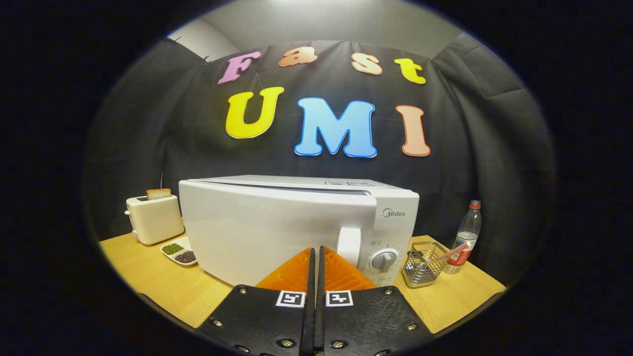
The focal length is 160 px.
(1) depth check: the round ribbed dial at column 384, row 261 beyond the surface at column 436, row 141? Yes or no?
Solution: No.
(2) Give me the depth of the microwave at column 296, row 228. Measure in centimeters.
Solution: 14.6 cm.
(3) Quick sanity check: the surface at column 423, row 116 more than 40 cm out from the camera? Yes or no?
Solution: Yes.
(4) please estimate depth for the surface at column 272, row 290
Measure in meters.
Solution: 0.066 m.
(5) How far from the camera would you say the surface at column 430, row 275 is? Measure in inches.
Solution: 8.4 in.
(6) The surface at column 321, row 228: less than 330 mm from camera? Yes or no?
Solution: Yes.
